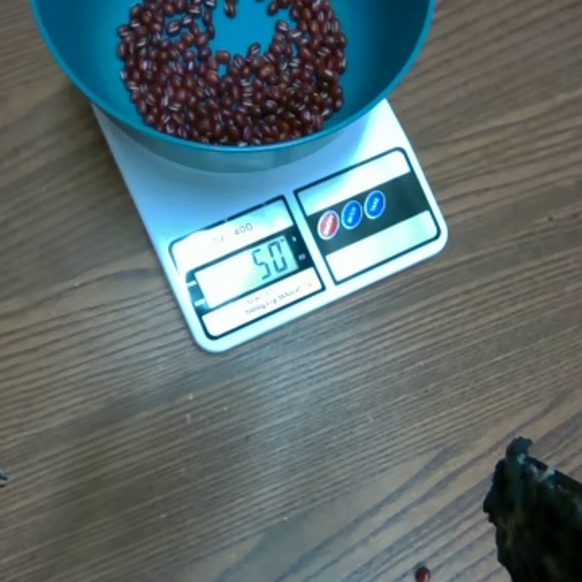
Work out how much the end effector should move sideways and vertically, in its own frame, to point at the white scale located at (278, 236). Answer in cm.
right: 1.5 cm, down: 2.5 cm
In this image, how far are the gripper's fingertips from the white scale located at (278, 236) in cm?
roughly 19.8 cm
